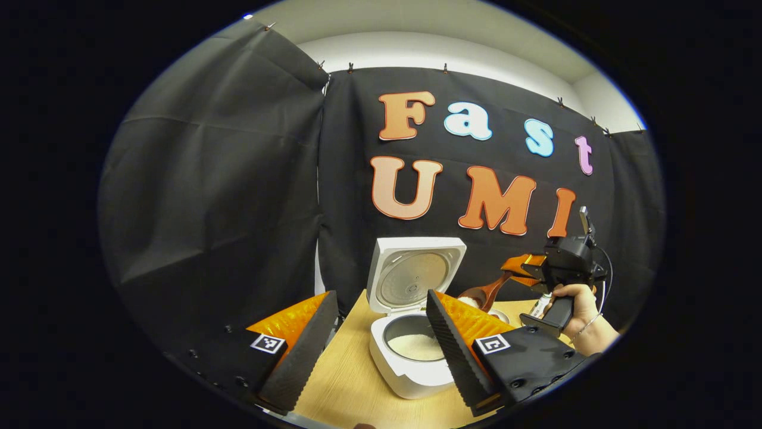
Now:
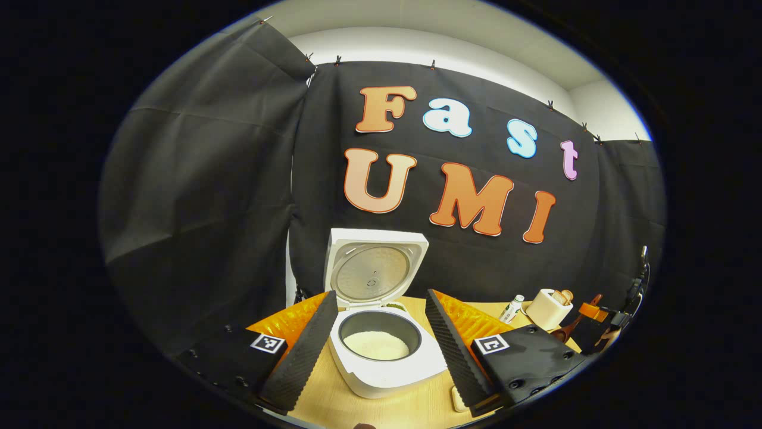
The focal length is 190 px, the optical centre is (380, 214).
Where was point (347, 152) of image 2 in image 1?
[373, 161]
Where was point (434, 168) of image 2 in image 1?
[460, 173]
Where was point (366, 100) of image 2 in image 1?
[386, 107]
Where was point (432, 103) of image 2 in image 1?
[451, 108]
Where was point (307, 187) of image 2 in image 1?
[335, 197]
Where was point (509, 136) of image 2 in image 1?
[528, 136]
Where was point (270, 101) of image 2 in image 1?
[290, 112]
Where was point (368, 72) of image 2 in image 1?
[384, 79]
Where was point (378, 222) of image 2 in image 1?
[408, 228]
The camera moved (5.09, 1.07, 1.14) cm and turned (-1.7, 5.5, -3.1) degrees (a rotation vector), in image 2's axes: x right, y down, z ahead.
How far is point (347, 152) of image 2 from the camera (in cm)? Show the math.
Same point in image 1: (373, 161)
Lens distortion: too large to triangulate
Estimated depth ≈ 76.5 cm
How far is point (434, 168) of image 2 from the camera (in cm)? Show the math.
Same point in image 1: (460, 173)
Lens distortion: too large to triangulate
Estimated depth ≈ 74.3 cm
